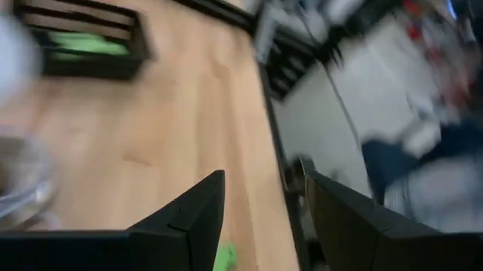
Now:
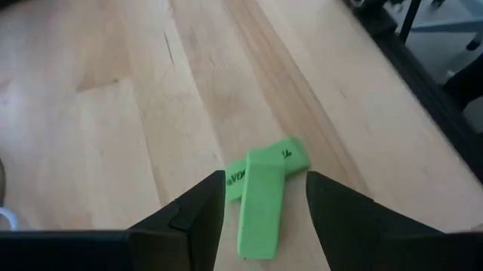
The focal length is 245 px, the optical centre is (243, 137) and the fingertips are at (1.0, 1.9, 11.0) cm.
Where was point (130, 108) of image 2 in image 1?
[152, 185]
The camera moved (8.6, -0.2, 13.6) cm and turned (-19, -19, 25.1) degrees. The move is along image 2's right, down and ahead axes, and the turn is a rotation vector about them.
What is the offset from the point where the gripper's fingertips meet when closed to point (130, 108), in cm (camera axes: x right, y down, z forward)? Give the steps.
Same point in image 1: (152, 185)
Lens distortion: small
Corrected for the turn = (152, 185) rotated by (19, 19, -25.1) degrees = (246, 119)
Shift in x = 246 - 130 = 116 px
Pixels from centre = 246 - 243 = 3 px
Depth = (focal length * move right - pixels from centre * move ahead) / shift = (245 * 8.6 - 3 * 13.6) / 116 = (2107 - 40.8) / 116 = 2066.2 / 116 = 17.8 cm
Right of the camera = (x - centre x) * depth / focal length = (130 - 243) * 17.8 / 245 = -8.2 cm
Down from the camera = (y - centre y) * depth / focal length = (108 - 137) * 17.8 / 245 = -2.1 cm
From the fingertips = (right, down, depth) - fingertips = (-8.2, -2.1, 17.8) - (1.0, 1.9, 11.0) = (-9.2, -4.0, 6.8) cm
If I closed now, would that point be between the fingertips? no
